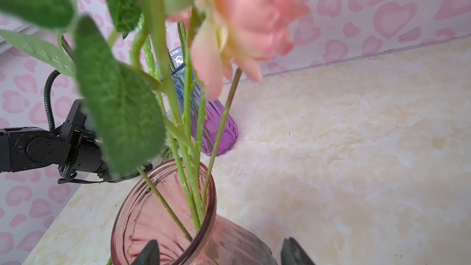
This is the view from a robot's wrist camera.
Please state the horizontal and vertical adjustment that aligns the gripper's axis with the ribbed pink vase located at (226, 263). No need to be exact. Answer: Go 0.01 meters right and 0.12 meters down.
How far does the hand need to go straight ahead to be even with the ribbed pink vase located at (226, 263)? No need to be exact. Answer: That'd be 0.07 meters.
